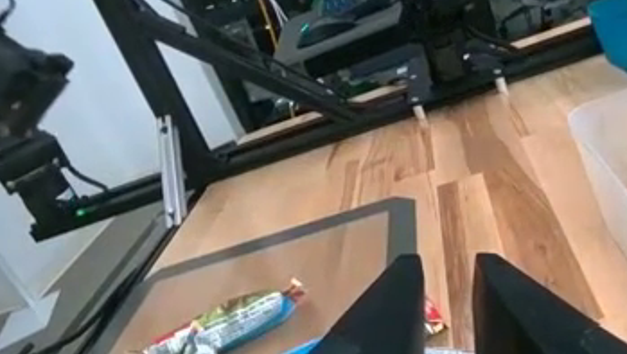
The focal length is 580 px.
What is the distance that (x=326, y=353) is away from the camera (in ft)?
0.22

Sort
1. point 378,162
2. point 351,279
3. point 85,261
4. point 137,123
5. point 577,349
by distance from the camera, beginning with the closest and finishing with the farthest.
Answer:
1. point 577,349
2. point 351,279
3. point 378,162
4. point 85,261
5. point 137,123

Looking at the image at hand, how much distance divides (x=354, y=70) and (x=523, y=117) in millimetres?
571

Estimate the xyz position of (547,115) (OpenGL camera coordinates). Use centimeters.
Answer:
(24.8, 6.5, -59.0)

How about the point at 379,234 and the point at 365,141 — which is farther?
the point at 365,141

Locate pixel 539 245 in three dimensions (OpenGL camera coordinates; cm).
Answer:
(16.1, -4.8, -39.5)

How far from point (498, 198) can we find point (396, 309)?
426 millimetres

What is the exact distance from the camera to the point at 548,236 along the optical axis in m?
0.40

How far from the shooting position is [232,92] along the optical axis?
3569mm

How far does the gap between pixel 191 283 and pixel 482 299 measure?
0.52 meters

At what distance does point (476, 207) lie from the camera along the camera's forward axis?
47.8 centimetres

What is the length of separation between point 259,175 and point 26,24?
125.55 inches

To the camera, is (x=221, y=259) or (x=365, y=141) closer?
(x=221, y=259)

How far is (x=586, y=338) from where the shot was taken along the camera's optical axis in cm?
6.7

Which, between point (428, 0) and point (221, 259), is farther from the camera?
point (428, 0)

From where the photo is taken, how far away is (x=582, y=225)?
39.4cm

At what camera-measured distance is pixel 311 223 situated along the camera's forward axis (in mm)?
589

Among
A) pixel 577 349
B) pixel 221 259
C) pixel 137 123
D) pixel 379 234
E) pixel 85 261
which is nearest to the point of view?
pixel 577 349

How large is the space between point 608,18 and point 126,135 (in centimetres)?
359.0

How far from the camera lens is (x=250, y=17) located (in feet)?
12.47

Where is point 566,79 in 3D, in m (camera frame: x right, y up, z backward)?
(0.300, 0.115, -0.655)

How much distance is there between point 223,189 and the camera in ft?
2.62

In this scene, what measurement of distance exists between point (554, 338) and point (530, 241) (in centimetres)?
36.1
